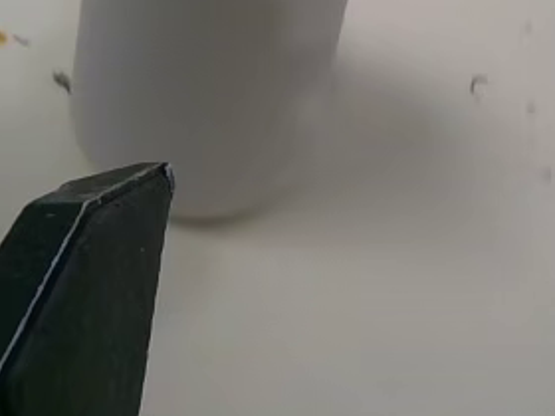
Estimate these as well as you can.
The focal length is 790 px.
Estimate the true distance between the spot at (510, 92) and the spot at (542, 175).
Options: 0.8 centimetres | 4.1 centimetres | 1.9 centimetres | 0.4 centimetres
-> 4.1 centimetres
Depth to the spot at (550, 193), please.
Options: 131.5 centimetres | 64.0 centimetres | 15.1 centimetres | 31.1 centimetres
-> 31.1 centimetres
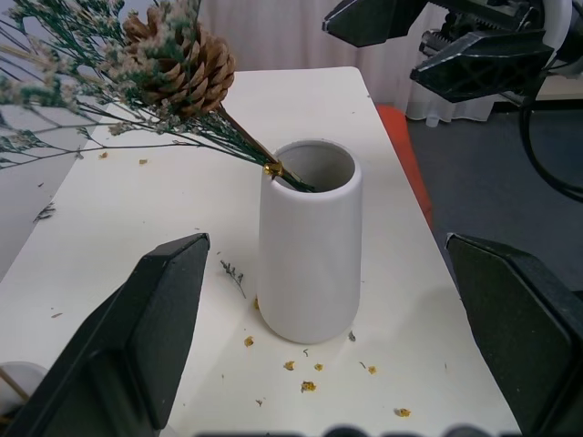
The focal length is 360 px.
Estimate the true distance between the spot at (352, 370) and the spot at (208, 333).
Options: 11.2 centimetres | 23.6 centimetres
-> 11.2 centimetres
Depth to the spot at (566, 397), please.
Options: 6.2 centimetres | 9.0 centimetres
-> 6.2 centimetres
